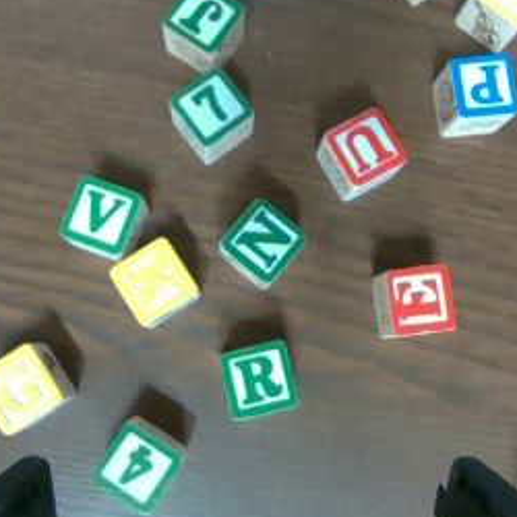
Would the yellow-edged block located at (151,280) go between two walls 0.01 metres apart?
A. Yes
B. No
B
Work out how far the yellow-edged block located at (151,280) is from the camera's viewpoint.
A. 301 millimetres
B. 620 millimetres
A
